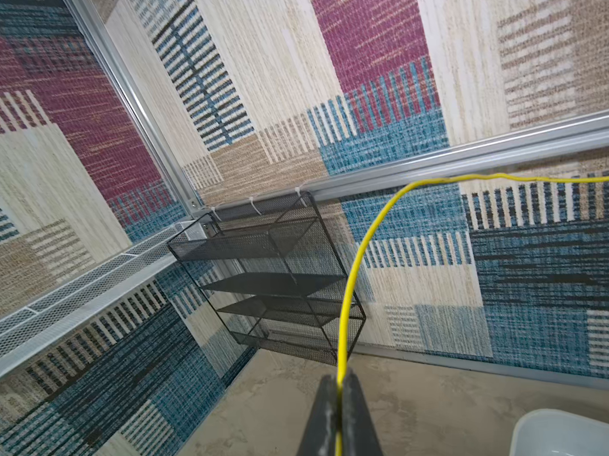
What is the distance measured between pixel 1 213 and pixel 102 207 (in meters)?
0.14

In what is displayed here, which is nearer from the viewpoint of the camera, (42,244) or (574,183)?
(574,183)

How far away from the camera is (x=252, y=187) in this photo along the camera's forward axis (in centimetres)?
66.0

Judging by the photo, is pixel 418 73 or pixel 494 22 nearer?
pixel 494 22

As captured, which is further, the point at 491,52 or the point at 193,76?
the point at 193,76

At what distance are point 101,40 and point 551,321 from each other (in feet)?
3.32

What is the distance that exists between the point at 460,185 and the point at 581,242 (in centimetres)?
17.7

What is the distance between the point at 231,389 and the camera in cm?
75.2

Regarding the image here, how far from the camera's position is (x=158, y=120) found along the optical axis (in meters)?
0.72

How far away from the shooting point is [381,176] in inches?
16.75

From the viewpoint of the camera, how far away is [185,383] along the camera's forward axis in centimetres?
75.6

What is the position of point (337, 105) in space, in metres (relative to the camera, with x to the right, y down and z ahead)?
(0.054, -0.182, 0.457)

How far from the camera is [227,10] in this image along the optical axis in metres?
0.48

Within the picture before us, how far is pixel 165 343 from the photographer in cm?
73.3

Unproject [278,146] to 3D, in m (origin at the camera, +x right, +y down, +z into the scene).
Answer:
(-0.046, -0.145, 0.563)

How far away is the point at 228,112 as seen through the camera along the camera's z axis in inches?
23.18

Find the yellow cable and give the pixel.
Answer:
(352, 283)

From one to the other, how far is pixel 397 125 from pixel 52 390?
0.75 meters
